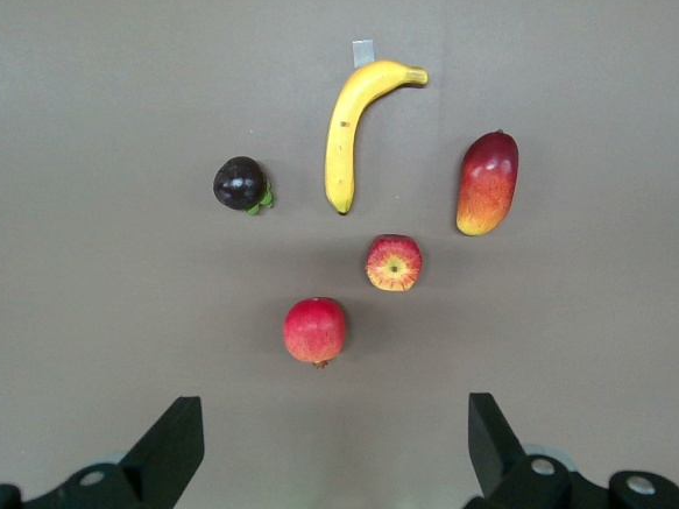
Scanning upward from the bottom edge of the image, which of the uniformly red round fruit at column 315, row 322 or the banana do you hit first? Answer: The uniformly red round fruit.
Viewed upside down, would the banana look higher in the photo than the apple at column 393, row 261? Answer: No.
